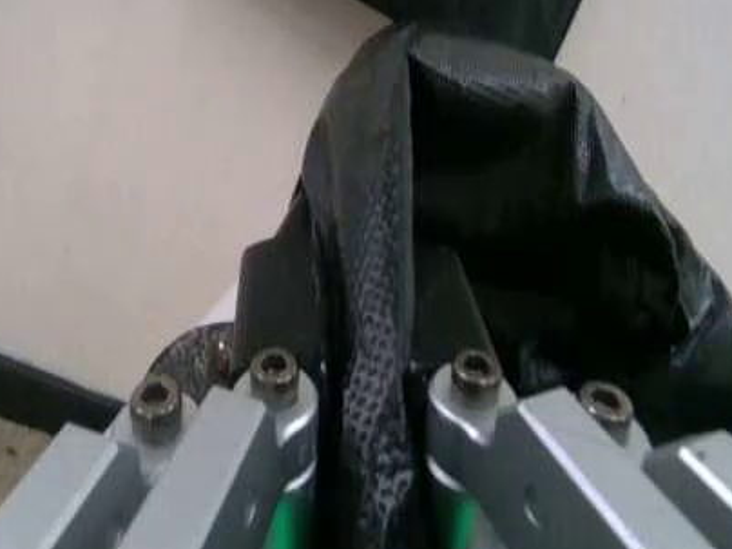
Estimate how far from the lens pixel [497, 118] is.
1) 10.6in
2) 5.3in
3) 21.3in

2) 5.3in

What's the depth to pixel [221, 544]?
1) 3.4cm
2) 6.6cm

2) 6.6cm

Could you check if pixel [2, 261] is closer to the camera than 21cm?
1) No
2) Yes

1) No

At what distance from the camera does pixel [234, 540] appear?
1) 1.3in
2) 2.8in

2) 2.8in

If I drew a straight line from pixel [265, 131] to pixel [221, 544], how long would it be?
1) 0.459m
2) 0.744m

1) 0.459m

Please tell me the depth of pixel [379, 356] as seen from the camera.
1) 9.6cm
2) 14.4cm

1) 9.6cm

